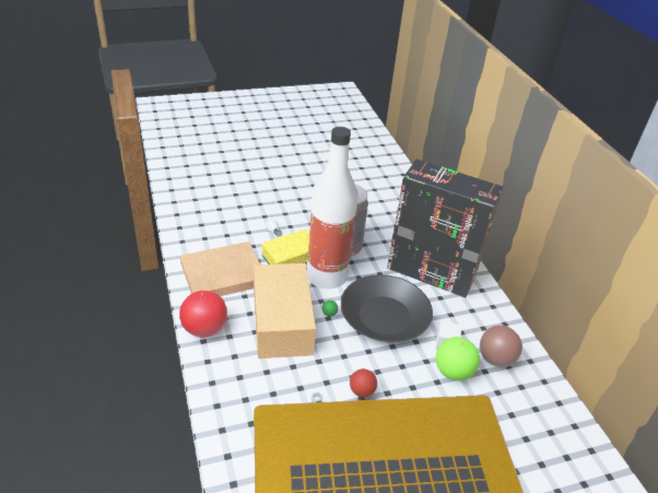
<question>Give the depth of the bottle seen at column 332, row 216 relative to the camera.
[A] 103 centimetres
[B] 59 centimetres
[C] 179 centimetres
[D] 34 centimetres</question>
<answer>A</answer>
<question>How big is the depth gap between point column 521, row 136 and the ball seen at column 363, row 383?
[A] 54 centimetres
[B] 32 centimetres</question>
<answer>B</answer>
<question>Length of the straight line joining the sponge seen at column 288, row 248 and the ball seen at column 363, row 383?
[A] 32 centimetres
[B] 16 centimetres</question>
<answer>A</answer>
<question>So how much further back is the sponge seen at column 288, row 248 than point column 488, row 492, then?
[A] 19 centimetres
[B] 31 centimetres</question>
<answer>B</answer>
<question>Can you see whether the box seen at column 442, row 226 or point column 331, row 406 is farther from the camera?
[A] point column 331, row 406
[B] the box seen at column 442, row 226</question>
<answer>B</answer>
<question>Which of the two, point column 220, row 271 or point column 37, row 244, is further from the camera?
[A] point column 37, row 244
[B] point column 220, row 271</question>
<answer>A</answer>
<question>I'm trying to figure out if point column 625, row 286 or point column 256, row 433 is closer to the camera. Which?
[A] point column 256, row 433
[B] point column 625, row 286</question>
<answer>A</answer>
